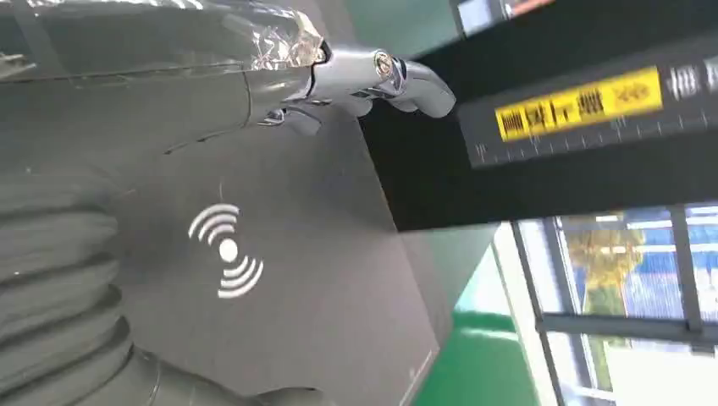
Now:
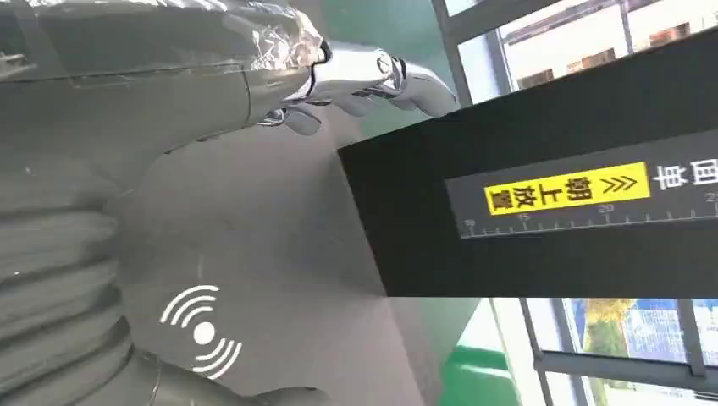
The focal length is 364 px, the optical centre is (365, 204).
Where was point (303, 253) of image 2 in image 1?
[318, 184]
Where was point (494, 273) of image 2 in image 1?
[505, 198]
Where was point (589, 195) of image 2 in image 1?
[601, 108]
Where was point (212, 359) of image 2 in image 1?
[238, 275]
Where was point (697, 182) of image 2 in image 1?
[709, 81]
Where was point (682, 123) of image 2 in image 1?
[698, 21]
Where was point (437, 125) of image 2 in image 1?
[447, 50]
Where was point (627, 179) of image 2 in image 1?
[639, 86]
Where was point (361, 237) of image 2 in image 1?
[372, 174]
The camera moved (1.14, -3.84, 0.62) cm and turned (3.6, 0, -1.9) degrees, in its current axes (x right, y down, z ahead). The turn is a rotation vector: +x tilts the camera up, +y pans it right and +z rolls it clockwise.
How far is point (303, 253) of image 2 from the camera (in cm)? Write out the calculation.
Match in image 1: (318, 184)
Lens distortion: small
With the camera's turn undone = (318, 184) rotated by (-3.6, 0, 1.9) degrees = (318, 205)
Disparity in y = 205 - 253 = -48 px
Pixels from centre = 205 - 204 = 1 px
Depth = (focal length * move down - pixels from centre * move ahead) / disparity = (364 * (-3.84) - 1 * 0.62) / (-48) = (-1397.76 - 0.62) / (-48) = -1398.38 / (-48) = 29.1 cm
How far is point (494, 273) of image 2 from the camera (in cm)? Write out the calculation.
Match in image 1: (505, 198)
Lens distortion: small
With the camera's turn undone = (505, 198) rotated by (-3.6, 0, 1.9) degrees = (505, 226)
Disparity in y = 226 - 273 = -47 px
Pixels from centre = 226 - 204 = 22 px
Depth = (focal length * move down - pixels from centre * move ahead) / disparity = (364 * (-3.84) - 22 * 0.62) / (-47) = (-1397.76 - 13.64) / (-47) = -1411.4 / (-47) = 30.0 cm
